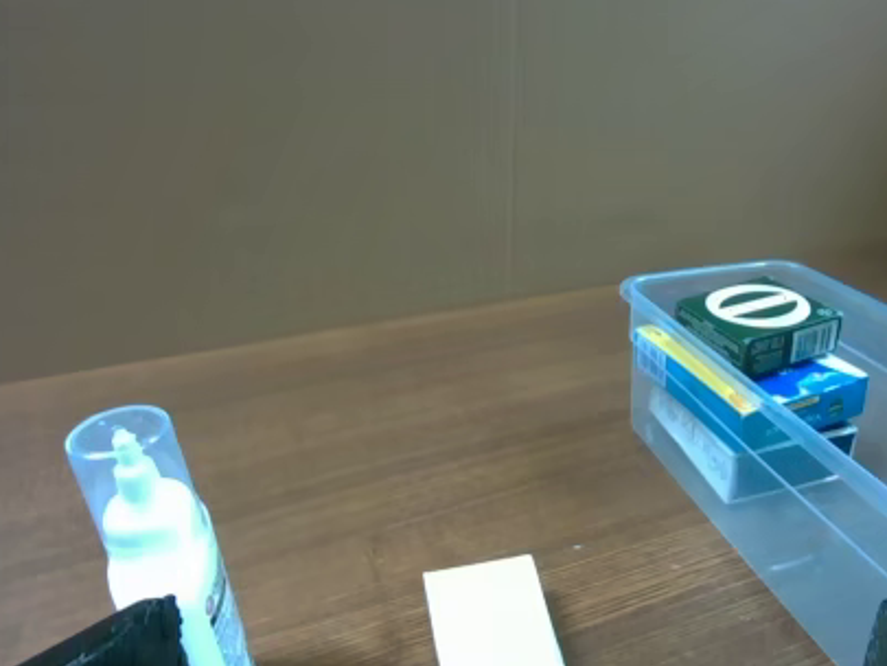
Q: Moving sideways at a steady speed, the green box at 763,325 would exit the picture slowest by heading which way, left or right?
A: Left
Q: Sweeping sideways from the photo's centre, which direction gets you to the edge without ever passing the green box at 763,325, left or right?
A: Left
